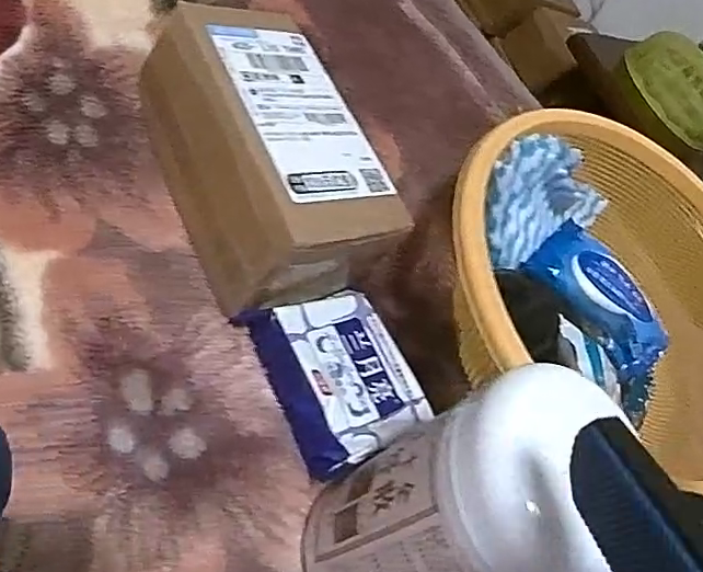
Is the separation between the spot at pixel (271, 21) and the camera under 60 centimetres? Yes
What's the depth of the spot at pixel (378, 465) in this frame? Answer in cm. 29.4 centimetres from the camera.
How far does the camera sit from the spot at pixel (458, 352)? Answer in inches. 17.1 inches, roughly.
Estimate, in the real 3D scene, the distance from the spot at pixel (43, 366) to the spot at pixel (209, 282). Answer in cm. Somewhere around 11.1 centimetres.
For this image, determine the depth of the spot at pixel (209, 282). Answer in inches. Roughly 14.6 inches from the viewpoint.
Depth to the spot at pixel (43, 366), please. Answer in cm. Its depth is about 29.0 centimetres.
